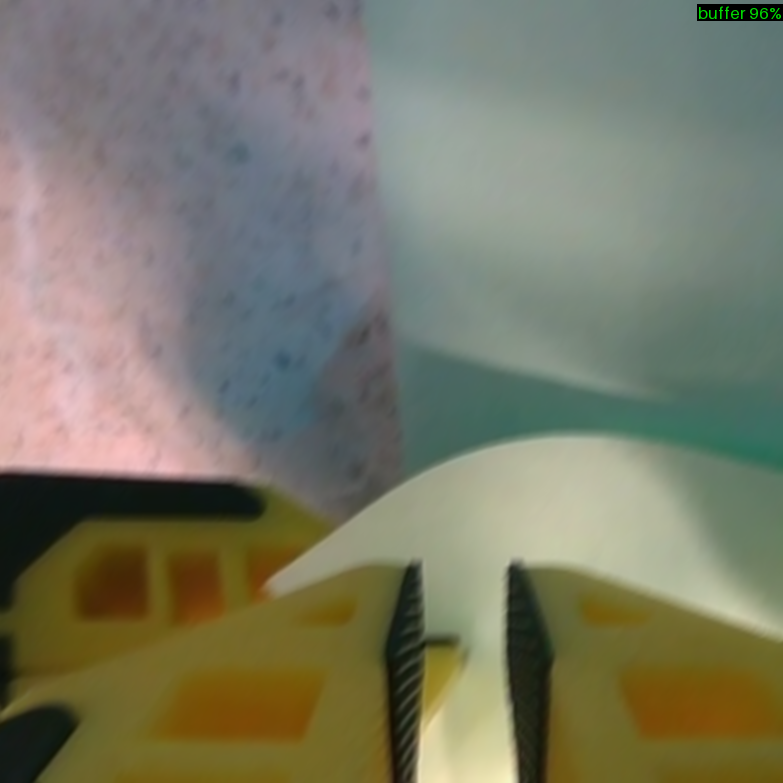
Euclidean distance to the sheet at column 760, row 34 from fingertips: 6.4 centimetres.
